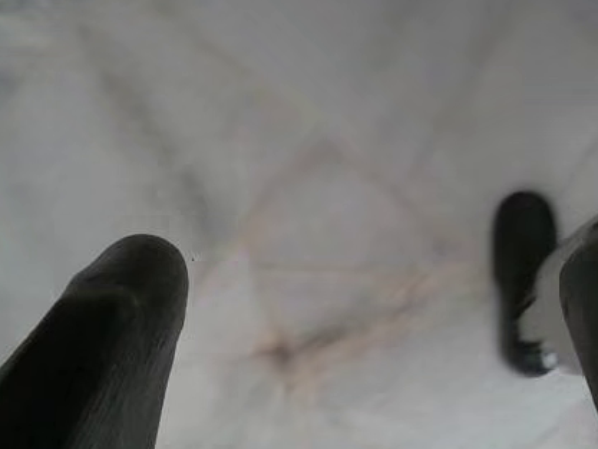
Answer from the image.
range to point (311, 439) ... 62.2 cm
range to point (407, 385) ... 60.6 cm
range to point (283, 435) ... 62.7 cm
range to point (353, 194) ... 60.8 cm
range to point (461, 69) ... 58.6 cm
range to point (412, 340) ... 60.5 cm
